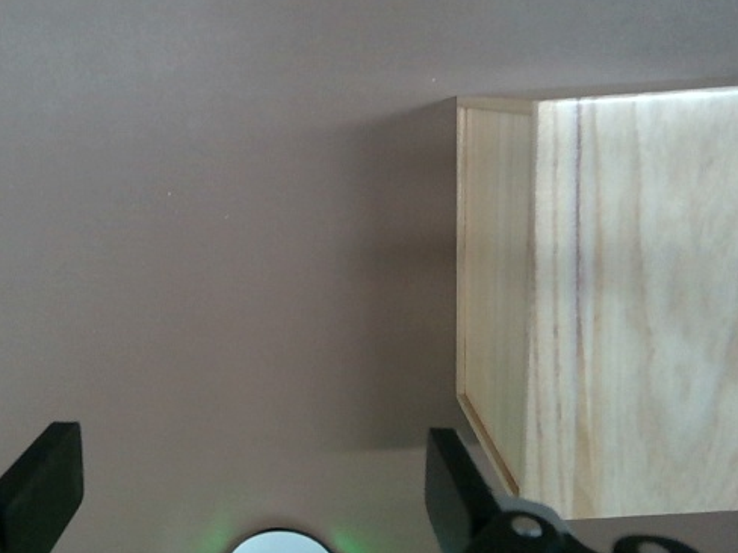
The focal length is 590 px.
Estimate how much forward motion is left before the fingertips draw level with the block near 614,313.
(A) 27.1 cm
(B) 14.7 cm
A
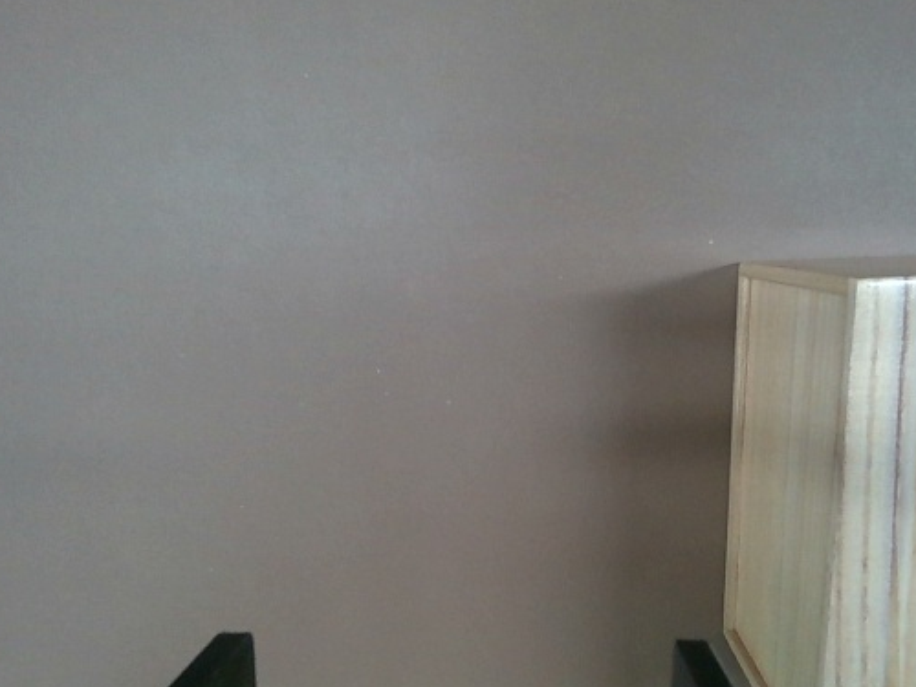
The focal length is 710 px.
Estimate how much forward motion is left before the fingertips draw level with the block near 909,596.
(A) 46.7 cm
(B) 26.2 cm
B
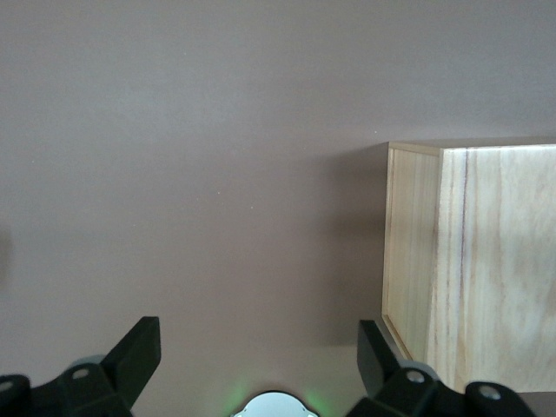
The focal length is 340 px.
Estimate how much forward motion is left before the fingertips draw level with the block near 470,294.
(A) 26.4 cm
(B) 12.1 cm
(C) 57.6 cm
A
